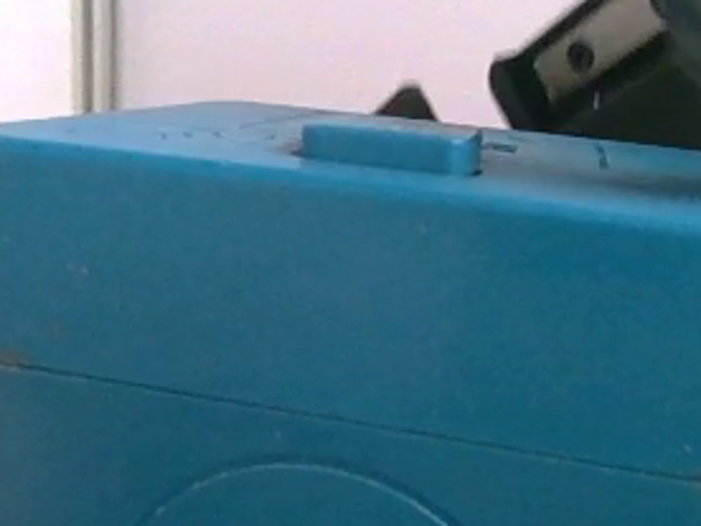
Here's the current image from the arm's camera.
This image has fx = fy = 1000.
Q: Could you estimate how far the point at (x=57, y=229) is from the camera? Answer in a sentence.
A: The point at (x=57, y=229) sits 67 mm from the camera.
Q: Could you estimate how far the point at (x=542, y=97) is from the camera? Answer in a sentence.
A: The point at (x=542, y=97) sits 184 mm from the camera.
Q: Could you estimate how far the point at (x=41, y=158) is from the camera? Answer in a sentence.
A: The point at (x=41, y=158) sits 66 mm from the camera.
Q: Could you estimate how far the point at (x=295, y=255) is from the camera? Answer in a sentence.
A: The point at (x=295, y=255) sits 63 mm from the camera.
